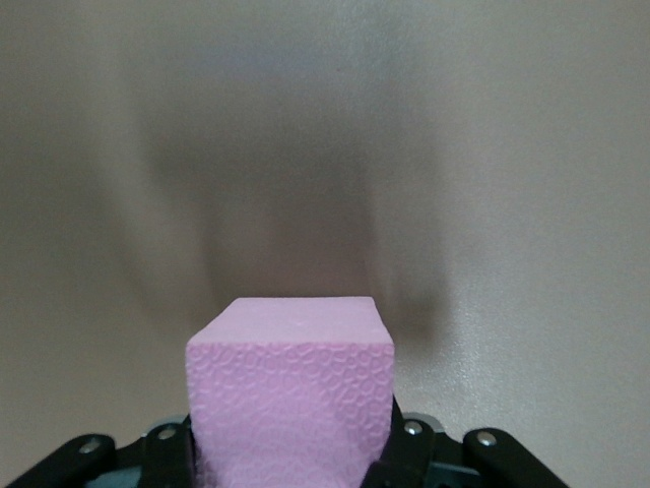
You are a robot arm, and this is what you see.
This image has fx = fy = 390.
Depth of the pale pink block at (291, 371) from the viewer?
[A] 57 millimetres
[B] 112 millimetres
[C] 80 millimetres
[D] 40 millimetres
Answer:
B
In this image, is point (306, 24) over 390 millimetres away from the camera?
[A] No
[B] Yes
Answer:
A
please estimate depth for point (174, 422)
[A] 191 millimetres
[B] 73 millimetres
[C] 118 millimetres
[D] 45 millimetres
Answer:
C
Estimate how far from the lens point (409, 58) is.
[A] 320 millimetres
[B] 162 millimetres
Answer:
B
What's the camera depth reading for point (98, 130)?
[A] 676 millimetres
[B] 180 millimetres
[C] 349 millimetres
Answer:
B
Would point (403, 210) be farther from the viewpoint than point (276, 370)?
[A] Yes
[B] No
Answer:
A
